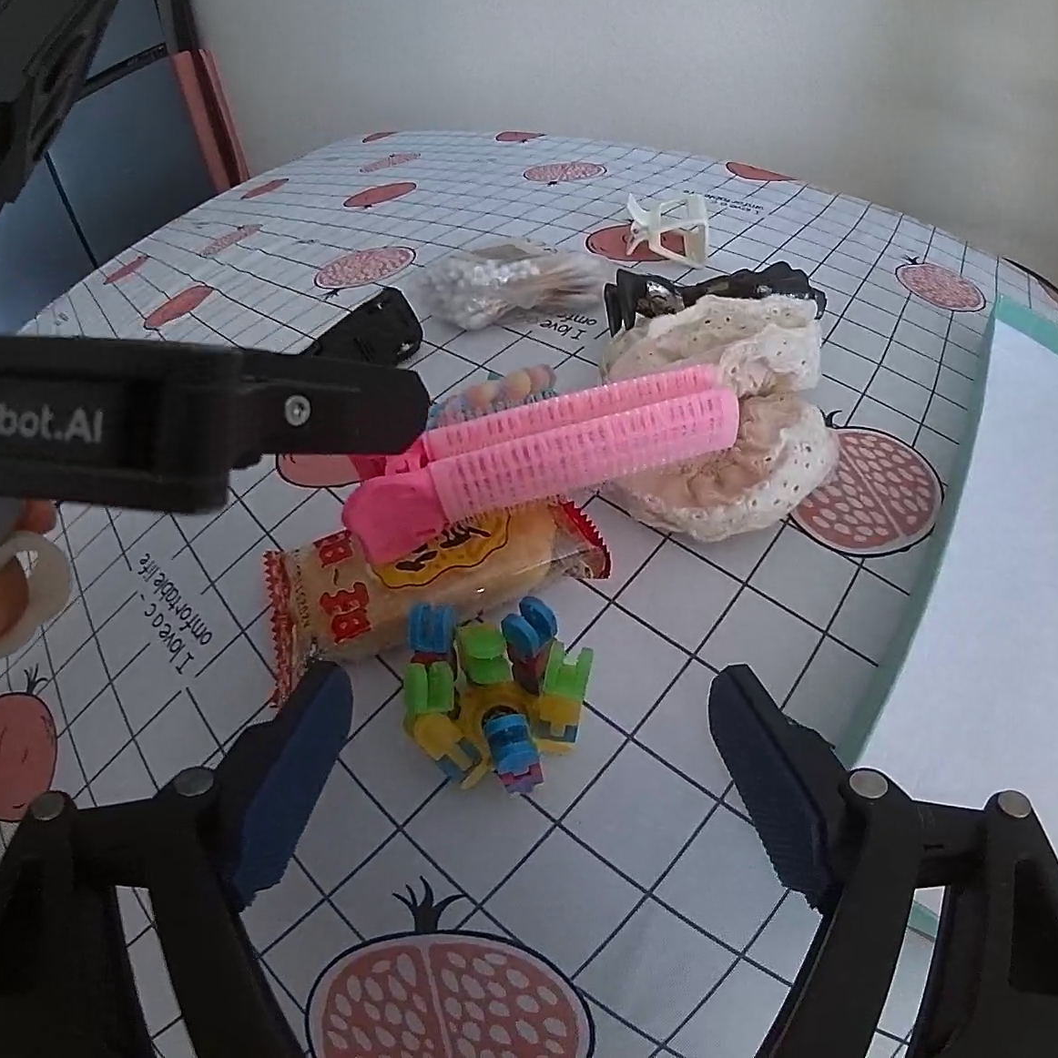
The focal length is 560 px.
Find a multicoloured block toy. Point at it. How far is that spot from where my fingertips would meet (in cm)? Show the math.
Where the fingertips would meet: at (530, 671), depth ≈ 12.9 cm
Multicoloured block toy: at (493, 698), depth ≈ 11.8 cm
Ahead = object depth - fingertip depth = 11.8 - 12.9 = -1.1 cm
Right of the fingertips ≈ -0.8 cm
Down from the fingertips ≈ 0.3 cm
Straight-line distance = √(ahead² + right² + down²) = √((-1.1)² + (-0.8)² + 0.3²) = 1.4 cm
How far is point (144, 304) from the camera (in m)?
0.397
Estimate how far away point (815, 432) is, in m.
0.157
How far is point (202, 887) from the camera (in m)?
0.049
